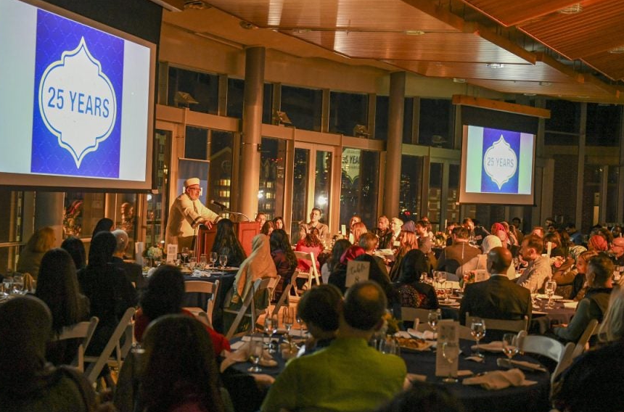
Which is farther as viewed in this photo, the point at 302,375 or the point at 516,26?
the point at 516,26

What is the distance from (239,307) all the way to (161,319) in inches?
234

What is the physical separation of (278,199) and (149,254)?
25.6 feet

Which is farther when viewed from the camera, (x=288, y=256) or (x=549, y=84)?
(x=549, y=84)

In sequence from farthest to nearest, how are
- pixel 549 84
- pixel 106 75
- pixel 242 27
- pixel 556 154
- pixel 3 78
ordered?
1. pixel 556 154
2. pixel 549 84
3. pixel 242 27
4. pixel 106 75
5. pixel 3 78

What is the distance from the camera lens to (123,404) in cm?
337

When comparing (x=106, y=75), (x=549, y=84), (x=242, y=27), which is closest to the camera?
(x=106, y=75)

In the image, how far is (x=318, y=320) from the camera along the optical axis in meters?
3.61

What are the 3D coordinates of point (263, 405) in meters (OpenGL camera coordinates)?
(-0.19, -0.77, -3.06)

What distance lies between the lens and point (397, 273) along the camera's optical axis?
8.11 m

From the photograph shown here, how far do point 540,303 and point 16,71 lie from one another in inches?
206

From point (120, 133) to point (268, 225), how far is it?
379 centimetres

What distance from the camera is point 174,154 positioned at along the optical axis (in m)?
13.7

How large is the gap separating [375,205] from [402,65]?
17.4 ft

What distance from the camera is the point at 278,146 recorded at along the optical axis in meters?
16.3

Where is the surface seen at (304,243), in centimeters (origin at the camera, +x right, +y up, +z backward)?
(-12, -58, -1237)

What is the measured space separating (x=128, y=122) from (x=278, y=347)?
16.2 ft

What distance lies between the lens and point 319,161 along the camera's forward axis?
17.3 m

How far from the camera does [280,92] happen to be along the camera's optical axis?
16.4 m

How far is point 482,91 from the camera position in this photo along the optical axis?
64.9 ft

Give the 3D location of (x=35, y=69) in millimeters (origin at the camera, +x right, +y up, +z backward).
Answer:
(-2508, 1239, -7152)

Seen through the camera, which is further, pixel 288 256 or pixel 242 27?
pixel 242 27

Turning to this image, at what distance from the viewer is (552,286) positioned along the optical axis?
25.0 ft
